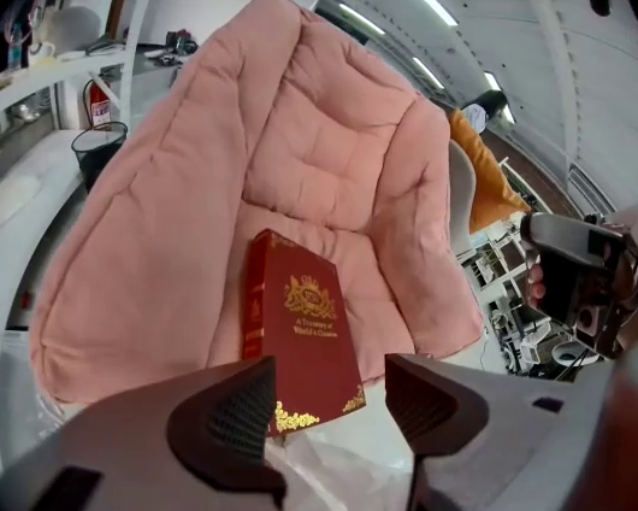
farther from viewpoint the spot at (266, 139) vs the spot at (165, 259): The spot at (266, 139).
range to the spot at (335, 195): 18.6 inches.
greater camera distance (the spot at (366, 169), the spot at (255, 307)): The spot at (366, 169).
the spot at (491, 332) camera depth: 76.5 inches.
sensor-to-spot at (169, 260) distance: 4.7 inches.
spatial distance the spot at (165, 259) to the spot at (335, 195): 16.6 inches.
